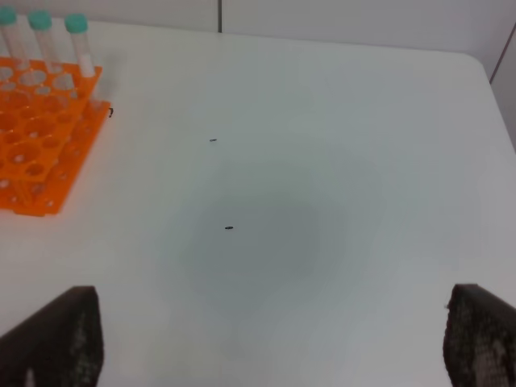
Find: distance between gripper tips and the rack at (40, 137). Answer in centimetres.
40.8
